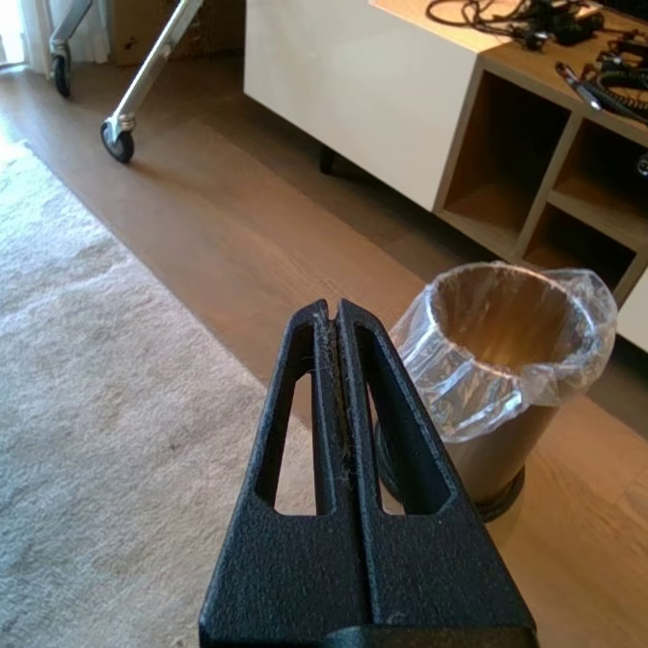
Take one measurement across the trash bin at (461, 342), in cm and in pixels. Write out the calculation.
Actual size ≈ 20.0 cm
Opposite edges: (409, 307), (556, 407)
Size in pixels = sqrt((556 - 409)^2 + (407 - 307)^2) = 178 px
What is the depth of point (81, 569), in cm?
81.9
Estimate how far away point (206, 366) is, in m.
1.066
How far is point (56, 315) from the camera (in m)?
1.126
